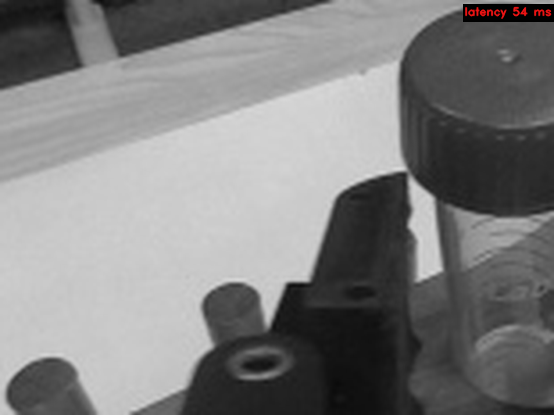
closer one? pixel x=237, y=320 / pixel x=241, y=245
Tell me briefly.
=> Closer: pixel x=237, y=320
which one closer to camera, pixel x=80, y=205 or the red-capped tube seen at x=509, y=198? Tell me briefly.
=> The red-capped tube seen at x=509, y=198 is the nearer one.
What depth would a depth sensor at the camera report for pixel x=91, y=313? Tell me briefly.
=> The camera is 9.4 inches from pixel x=91, y=313.
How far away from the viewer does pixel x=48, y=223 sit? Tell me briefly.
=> Estimated at 10.7 inches.
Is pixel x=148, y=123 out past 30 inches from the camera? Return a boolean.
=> false
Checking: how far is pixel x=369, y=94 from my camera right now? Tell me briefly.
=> That's 12.0 inches.
